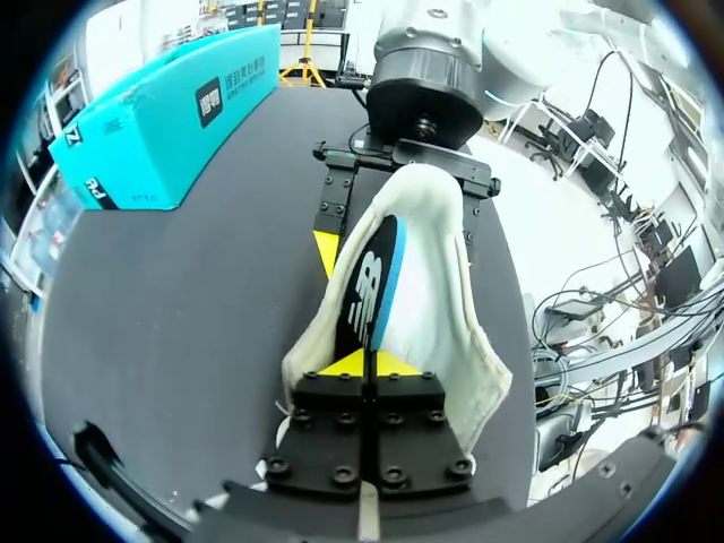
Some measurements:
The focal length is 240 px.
What is the direct line distance between the shoe at (436, 260) and the point at (358, 148)? A rough figure will do. Tell me briefly.
Roughly 4 in in a straight line.
Does the insole at (368, 294) fall at a range of less than 3 in from the camera?
No.
Estimate the camera's range to the shoe at (436, 260). A rough figure will do. Tell me briefly.
Looks like 5 in.
camera to the point at (204, 432) distance pls
A rough figure will do. Tell me briefly.
5 in.
Which would the camera see as farther away: the point at (337, 432) or the point at (358, 148)? Tell me briefly.
The point at (358, 148) is more distant.
Between the point at (545, 157) and the point at (293, 190), what's closest to the camera? Tell me briefly.
The point at (293, 190) is in front.
Estimate the camera's range to the point at (342, 218). A rough figure will do. Tell me briefly.
Looks like 7 in.
How distant is the point at (233, 281) from the point at (204, 432)? A rough figure will do. Tell me briefly.
approx 5 in
